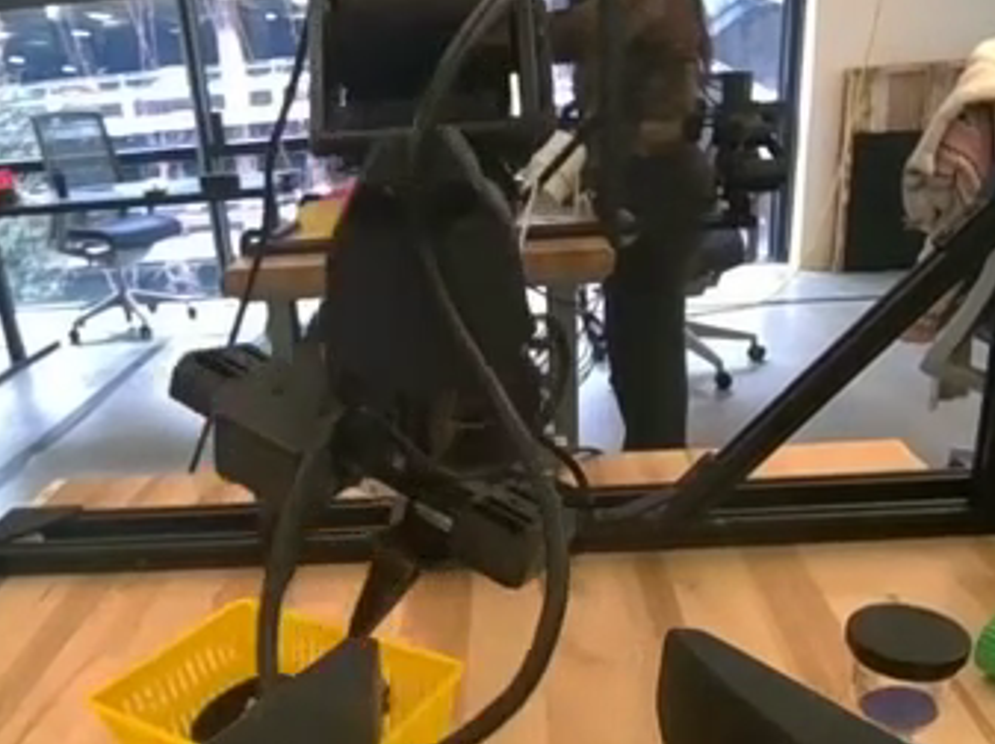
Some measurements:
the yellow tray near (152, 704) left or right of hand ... left
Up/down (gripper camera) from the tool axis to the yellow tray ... down
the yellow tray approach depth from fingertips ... 33 cm
